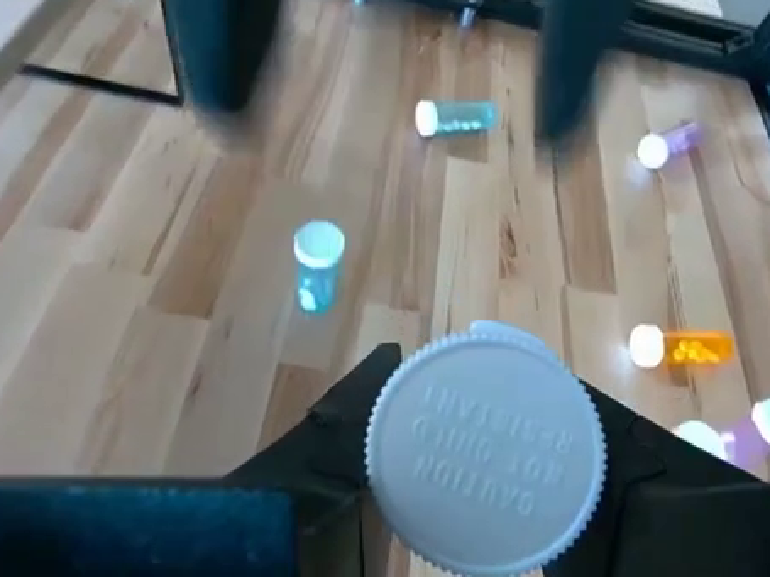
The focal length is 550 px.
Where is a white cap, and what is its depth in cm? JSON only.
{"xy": [486, 439], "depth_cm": 6.3}
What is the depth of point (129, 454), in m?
0.282
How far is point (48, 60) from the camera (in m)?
0.413
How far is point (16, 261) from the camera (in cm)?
32.4
